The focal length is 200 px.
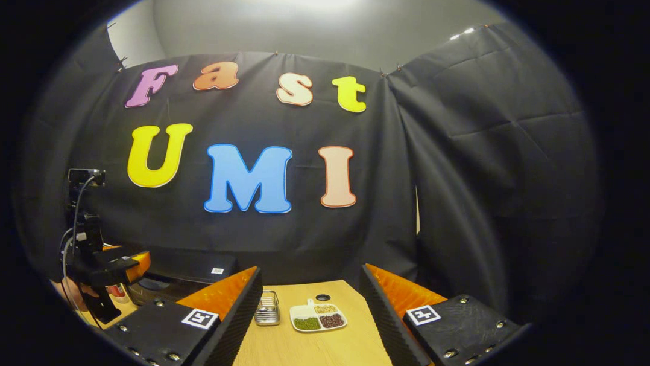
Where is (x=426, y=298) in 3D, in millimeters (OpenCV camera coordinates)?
(63, 77, 85)

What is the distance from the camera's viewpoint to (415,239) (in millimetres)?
830

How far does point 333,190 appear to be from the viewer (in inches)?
32.09

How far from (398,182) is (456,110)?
501 mm

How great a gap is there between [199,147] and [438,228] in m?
1.078

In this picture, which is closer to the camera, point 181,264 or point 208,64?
point 181,264

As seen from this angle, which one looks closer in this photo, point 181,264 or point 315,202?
point 181,264

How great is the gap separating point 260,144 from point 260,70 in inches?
19.32

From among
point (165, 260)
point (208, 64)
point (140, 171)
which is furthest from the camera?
point (208, 64)

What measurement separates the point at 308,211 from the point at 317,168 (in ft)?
0.685

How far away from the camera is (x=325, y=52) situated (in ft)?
3.351

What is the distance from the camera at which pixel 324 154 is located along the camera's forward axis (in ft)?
2.736

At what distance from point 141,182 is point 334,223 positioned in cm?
84.7

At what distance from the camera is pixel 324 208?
78.9 cm

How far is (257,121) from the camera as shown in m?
0.755

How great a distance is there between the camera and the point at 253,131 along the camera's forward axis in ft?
2.431

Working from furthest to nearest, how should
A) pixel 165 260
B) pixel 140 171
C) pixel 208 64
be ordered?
pixel 208 64
pixel 140 171
pixel 165 260

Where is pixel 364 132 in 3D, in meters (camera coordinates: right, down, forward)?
(0.200, -0.284, 0.926)

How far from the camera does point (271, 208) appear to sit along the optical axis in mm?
713

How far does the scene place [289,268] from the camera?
0.689 metres

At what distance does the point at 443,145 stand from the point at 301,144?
65.5 cm

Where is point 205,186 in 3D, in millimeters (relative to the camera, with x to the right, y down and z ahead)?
(-454, 14, 638)
